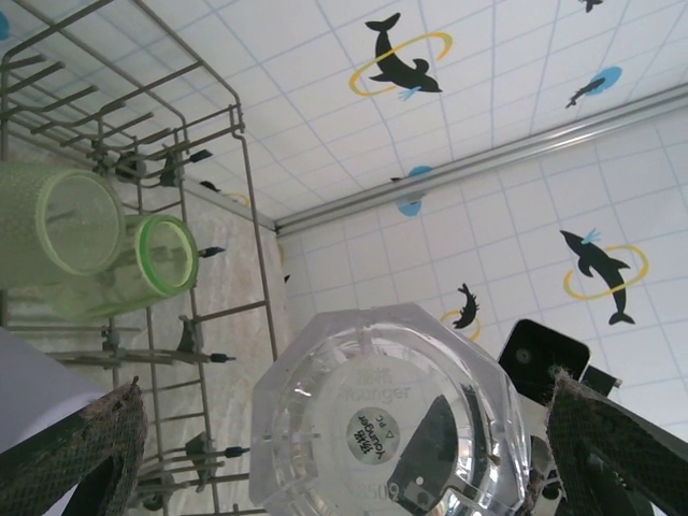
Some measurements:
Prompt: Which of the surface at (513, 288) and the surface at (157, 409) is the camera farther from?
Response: the surface at (513, 288)

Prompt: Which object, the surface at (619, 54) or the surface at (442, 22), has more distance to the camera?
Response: the surface at (619, 54)

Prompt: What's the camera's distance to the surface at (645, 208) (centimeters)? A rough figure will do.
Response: 71 cm

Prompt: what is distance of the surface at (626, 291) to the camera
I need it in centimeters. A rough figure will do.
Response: 70 cm

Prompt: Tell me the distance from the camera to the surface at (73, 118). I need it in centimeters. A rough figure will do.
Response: 43 cm

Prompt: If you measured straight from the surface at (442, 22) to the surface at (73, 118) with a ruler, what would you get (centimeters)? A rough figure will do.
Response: 40 cm

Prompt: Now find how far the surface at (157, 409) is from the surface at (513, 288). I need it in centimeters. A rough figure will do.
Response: 61 cm

